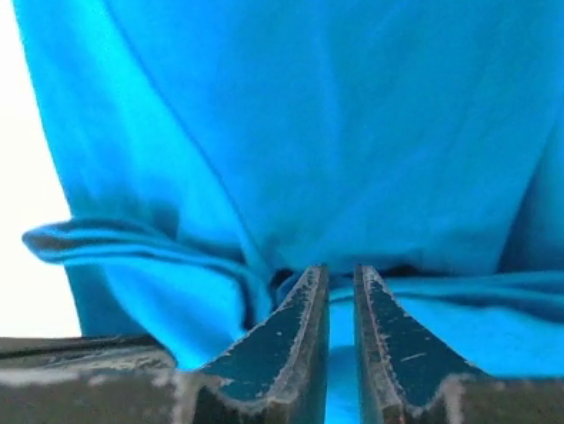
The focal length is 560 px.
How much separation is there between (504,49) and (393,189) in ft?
0.17

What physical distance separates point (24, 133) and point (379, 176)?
166mm

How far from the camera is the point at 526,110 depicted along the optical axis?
5.42 inches

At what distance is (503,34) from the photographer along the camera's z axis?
0.13 m

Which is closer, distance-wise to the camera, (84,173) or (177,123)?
(177,123)

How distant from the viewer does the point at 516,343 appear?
0.516 feet

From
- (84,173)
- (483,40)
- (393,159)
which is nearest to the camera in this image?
(483,40)

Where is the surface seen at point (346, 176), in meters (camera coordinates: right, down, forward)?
(0.020, -0.011, 0.171)

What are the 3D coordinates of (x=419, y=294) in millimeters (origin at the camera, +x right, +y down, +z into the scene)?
(41, 25, 165)

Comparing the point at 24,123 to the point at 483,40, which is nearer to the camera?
the point at 483,40

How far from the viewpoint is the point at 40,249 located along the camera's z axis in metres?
0.23

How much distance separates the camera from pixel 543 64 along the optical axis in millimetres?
131

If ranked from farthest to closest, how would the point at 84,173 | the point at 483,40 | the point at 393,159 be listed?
the point at 84,173 → the point at 393,159 → the point at 483,40

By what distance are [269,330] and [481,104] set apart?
3.43 inches

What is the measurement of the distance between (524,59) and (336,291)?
9.1cm

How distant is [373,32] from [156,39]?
6.5cm

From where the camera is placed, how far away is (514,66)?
0.443ft

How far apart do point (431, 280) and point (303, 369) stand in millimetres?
89

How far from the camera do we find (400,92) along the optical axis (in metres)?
0.15

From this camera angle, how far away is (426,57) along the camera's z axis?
14.5cm

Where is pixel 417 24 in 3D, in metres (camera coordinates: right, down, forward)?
(0.035, -0.048, 0.141)

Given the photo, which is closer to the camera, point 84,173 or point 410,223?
point 410,223

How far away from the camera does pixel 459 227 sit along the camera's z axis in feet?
0.52
